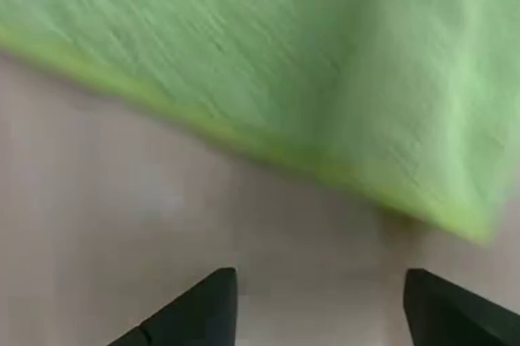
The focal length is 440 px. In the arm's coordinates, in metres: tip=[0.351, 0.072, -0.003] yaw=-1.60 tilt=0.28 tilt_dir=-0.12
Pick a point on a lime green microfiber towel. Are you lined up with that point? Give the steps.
Lime green microfiber towel: pixel (357, 71)
Where the gripper would land: (332, 282)
Gap right in the picture: about 0.005 m
Gap up in the picture: about 0.054 m
Picture right, in the arm's axes = (cos(yaw), sin(yaw)) = (cos(-1.60), sin(-1.60)) = (-0.029, -1.000)
Picture up, in the arm's axes = (-sin(yaw), cos(yaw)) = (1.000, -0.029)
Move = gap right * picture right + gap up * picture up = 0.005 * (-0.029, -1.000) + 0.054 * (1.000, -0.029) = (0.054, -0.007) m
Target = tip + move = (0.351, 0.072) + (0.054, -0.007) = (0.405, 0.065) m
Length of the move = sqrt(0.054^2 + (-0.007)^2) = 0.054 m
Lined up (within 0.02 m)? 0.054 >= 0.02, so no
